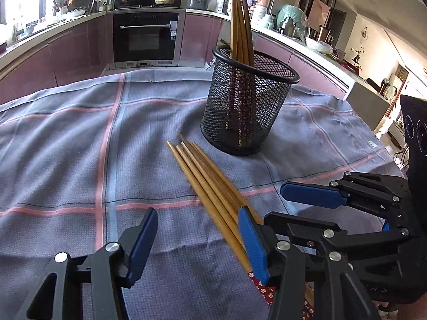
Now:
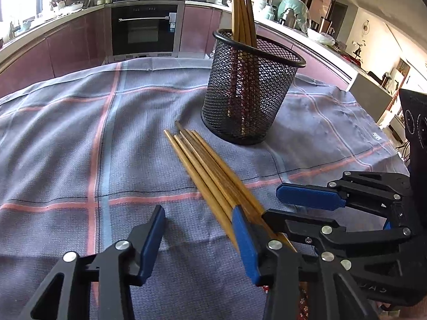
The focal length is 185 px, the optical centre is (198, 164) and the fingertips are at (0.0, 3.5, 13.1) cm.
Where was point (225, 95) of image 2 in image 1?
[224, 107]
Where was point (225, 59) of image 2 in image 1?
[224, 74]
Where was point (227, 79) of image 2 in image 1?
[225, 93]
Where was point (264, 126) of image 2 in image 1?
[260, 138]
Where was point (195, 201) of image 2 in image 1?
[195, 207]
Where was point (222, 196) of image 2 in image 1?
[221, 203]
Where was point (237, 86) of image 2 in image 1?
[235, 99]
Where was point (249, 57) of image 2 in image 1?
[246, 72]
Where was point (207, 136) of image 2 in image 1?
[206, 148]
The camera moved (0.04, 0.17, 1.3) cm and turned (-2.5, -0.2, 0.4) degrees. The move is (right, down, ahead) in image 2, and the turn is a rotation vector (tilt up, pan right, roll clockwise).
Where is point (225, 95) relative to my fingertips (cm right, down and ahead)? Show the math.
In image 1: (224, 107)
Lens distortion: small
Without the rotation = (224, 107) rotated by (2.5, 0.2, -0.4) degrees = (225, 98)
Shift in y = 98 - 95 = 3 px, too small to triangulate
Estimated depth ≈ 15.5 cm
Right of the camera ≈ 2.5 cm
Down from the camera ≈ -6.1 cm
Offset = (right, down, depth) - fingertips = (2.5, -6.1, 15.5) - (0.0, 3.5, 13.1) = (2.5, -9.6, 2.4) cm
If I closed now, would that point be between the fingertips? no
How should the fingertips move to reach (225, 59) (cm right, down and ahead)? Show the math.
In image 1: (224, 74)
Lens distortion: too large to triangulate
Estimated depth ≈ 13.3 cm
Right of the camera ≈ 2.3 cm
Down from the camera ≈ -8.6 cm
Offset = (right, down, depth) - fingertips = (2.3, -8.6, 13.3) - (0.0, 3.5, 13.1) = (2.3, -12.1, 0.2) cm
If I closed now, would that point be between the fingertips? no
